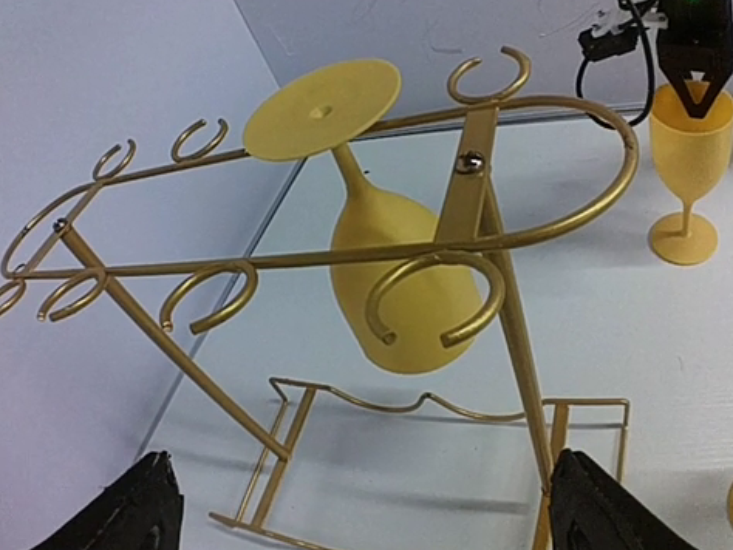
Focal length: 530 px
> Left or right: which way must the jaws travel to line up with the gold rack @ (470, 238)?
Right
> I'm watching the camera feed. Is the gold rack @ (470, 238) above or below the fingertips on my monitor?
Above
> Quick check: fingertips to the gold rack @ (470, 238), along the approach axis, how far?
6.2 cm
